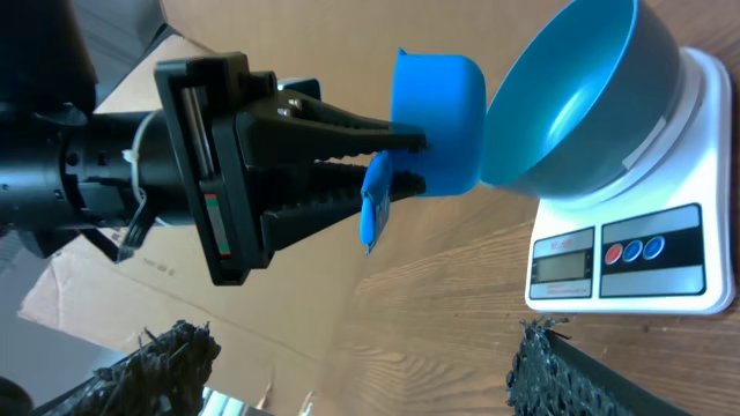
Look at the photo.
**Should the end effector go left or right so it's aligned with the white scale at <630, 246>?**
Right.

**Which way should you move, and how far in each direction, so you point directly at the blue scoop at <437, 104>?**
Right by 3.4 centimeters and up by 4.1 centimeters.

**What advance is still needed to bring the fingertips level with the blue scoop at <437, 104>?**
Approx. 11.4 centimeters.

**Need depth of the white scale from the camera.**
Approx. 25.1 centimeters.

